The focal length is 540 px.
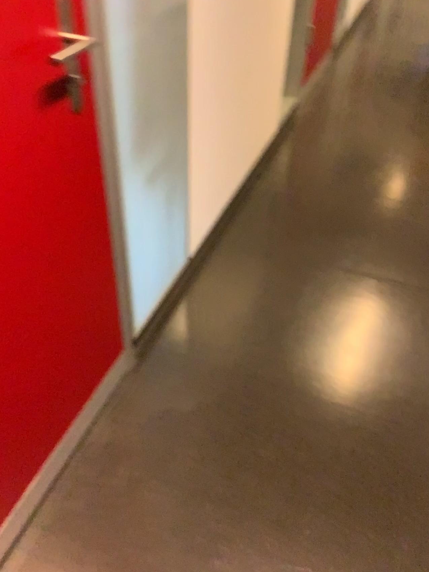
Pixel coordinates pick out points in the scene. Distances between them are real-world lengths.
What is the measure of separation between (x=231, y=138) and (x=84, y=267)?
1160mm

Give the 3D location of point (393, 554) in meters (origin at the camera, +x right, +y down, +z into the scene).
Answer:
(0.45, 0.68, 1.38)

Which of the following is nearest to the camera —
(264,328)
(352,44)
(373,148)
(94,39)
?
(94,39)

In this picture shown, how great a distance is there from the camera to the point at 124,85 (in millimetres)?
1296

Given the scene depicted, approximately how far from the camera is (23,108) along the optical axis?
0.98 meters

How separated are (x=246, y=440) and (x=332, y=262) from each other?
945 millimetres

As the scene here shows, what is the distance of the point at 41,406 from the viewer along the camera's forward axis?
133 centimetres

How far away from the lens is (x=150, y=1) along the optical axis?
133cm

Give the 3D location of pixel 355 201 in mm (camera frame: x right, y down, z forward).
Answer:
(689, -411, 2643)

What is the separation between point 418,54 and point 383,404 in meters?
3.74

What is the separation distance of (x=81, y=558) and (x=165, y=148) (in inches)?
45.3

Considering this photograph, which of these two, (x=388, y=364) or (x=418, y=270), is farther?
(x=418, y=270)

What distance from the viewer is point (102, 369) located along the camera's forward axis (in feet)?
5.37

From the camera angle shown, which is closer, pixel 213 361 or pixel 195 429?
pixel 195 429

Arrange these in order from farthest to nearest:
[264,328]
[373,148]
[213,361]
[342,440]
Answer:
[373,148], [264,328], [213,361], [342,440]

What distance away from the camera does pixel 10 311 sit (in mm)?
1104

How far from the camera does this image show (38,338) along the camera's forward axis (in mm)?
1234

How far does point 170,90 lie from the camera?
62.5 inches

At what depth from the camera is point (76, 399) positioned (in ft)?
4.97

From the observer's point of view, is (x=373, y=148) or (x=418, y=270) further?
(x=373, y=148)

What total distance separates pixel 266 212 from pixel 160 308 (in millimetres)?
843

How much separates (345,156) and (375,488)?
1.99m

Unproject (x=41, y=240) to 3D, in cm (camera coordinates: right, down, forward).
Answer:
(-36, -10, 114)
